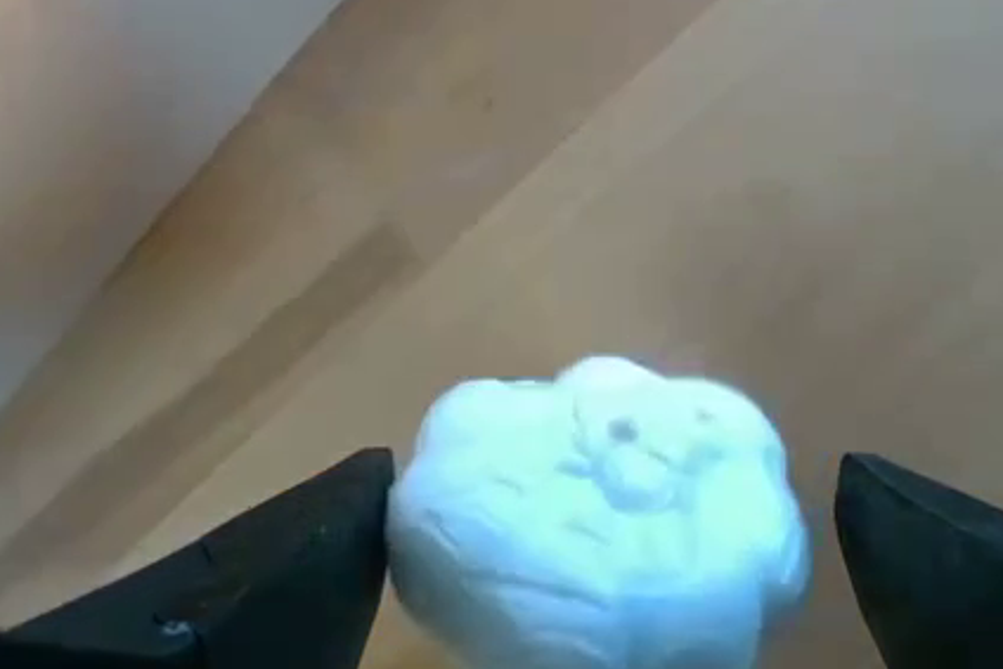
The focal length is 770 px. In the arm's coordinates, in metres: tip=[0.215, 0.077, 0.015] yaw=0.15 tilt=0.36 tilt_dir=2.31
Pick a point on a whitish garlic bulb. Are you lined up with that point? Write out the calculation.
Whitish garlic bulb: pixel (599, 537)
Going straight down, the gripper lands at: (593, 488)
Offset right in the picture: about 0.003 m
Offset up in the picture: about -0.001 m
Picture right, in the arm's axes = (cos(yaw), sin(yaw)) = (cos(0.15), sin(0.15)) = (0.989, 0.149)
Picture up, in the arm's axes = (-sin(yaw), cos(yaw)) = (-0.149, 0.989)
Move = offset right * picture right + offset up * picture up = 0.003 * (0.989, 0.149) + (-0.001) * (-0.149, 0.989) = (0.003, -0.001) m
Target = tip + move = (0.215, 0.077) + (0.003, -0.001) = (0.218, 0.076) m
Distance to move = sqrt(0.003^2 + (-0.001)^2) = 0.003 m
Lined up (within 0.02 m)? 0.003 < 0.02, so yes
